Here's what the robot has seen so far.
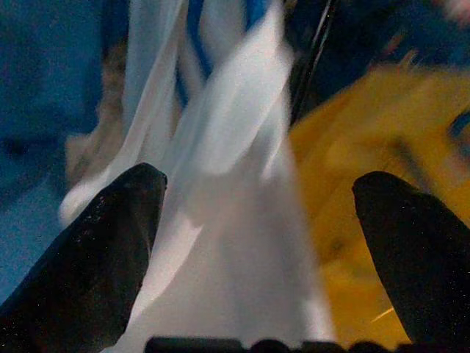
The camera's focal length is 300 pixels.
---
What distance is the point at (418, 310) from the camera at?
approx. 7.1 cm

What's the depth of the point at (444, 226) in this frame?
approx. 6.7 cm

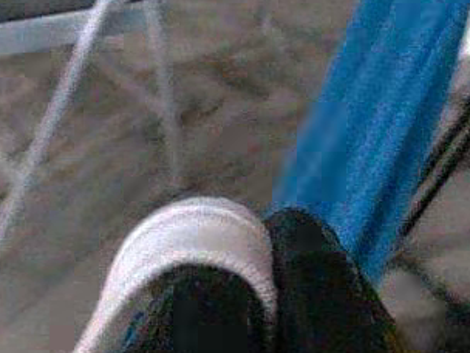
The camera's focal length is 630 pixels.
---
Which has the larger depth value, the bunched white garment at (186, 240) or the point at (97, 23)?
the point at (97, 23)

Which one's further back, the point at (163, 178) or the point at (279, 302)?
the point at (163, 178)

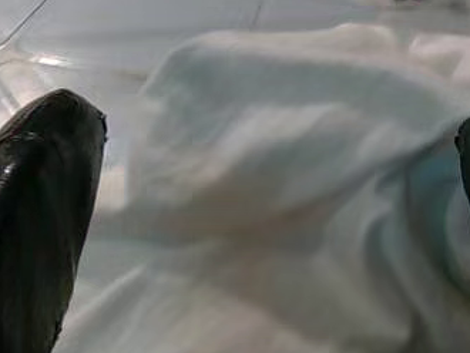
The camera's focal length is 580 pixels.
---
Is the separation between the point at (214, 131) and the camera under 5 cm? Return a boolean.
false

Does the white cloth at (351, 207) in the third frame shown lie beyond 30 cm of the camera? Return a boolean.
false

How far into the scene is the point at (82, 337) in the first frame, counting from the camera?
approx. 6.2 cm

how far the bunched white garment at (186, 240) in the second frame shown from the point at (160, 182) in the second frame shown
approx. 111.9 cm

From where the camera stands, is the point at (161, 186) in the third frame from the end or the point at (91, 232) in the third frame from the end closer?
the point at (91, 232) in the third frame from the end

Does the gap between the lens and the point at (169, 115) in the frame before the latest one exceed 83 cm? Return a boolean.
true

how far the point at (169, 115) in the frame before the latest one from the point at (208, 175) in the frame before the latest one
approx. 21.6 cm

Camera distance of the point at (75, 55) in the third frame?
approx. 26.4 cm

